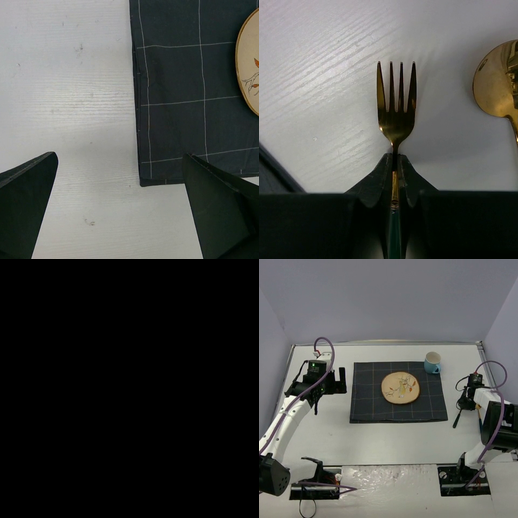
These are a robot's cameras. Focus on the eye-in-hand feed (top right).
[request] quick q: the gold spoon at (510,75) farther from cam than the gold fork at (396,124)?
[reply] Nope.
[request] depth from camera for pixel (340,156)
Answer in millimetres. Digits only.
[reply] 153
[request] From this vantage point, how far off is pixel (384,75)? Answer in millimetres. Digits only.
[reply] 127
